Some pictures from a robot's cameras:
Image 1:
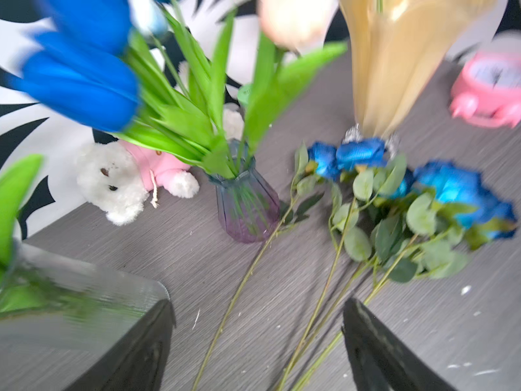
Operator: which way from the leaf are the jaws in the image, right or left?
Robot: Left.
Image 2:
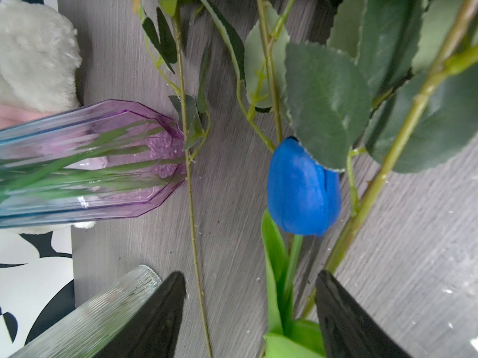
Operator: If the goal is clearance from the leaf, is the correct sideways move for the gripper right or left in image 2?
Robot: Left.
